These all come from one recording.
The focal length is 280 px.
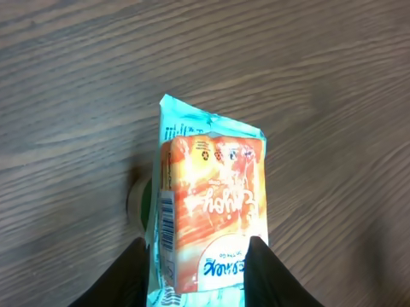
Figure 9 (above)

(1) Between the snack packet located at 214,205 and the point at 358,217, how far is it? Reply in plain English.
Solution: 11.7 inches or so.
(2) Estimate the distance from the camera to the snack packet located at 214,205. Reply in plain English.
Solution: Looks like 5.4 inches.
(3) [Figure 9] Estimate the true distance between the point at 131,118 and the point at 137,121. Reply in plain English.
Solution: I get 0.3 inches.
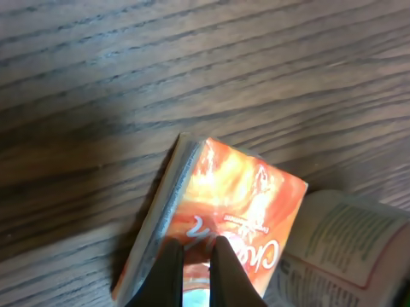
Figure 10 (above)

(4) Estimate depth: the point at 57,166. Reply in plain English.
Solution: Estimated at 3.8 inches.
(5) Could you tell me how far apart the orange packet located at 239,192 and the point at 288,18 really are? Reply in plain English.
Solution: Around 3.3 inches.
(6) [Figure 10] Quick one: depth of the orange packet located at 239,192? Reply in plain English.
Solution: It's 3.9 inches away.
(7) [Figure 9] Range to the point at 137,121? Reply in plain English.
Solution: It's about 10.2 inches away.
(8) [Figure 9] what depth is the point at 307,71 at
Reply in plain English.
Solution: Approximately 14.0 inches.
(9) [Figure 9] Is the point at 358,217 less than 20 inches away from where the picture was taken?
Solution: Yes
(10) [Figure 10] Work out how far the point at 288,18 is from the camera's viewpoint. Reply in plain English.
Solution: Around 5.0 inches.
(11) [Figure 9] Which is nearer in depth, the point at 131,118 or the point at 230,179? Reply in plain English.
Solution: Should be the point at 230,179.
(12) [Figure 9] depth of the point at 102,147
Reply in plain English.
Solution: Maybe 9.6 inches.
